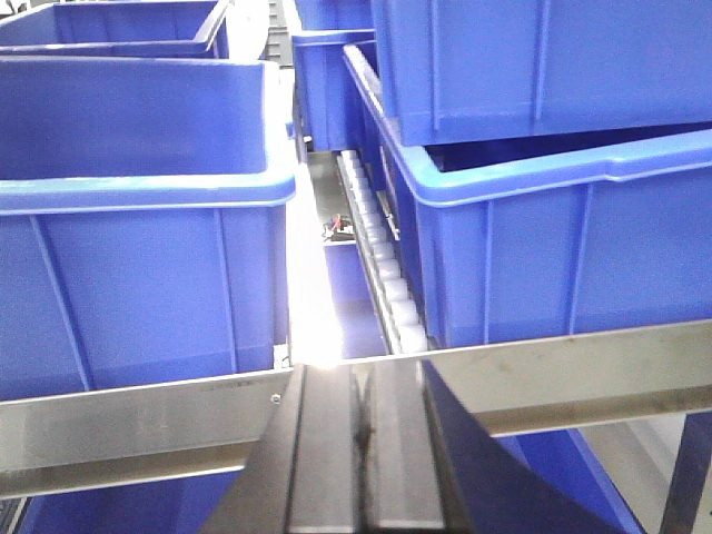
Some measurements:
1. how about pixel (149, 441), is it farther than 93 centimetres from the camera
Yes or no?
no
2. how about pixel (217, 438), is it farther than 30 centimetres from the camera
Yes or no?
yes
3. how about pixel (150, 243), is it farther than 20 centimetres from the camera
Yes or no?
yes
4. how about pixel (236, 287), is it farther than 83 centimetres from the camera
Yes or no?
no
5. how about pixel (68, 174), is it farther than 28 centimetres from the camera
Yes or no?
yes
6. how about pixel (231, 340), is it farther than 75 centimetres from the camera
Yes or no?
no
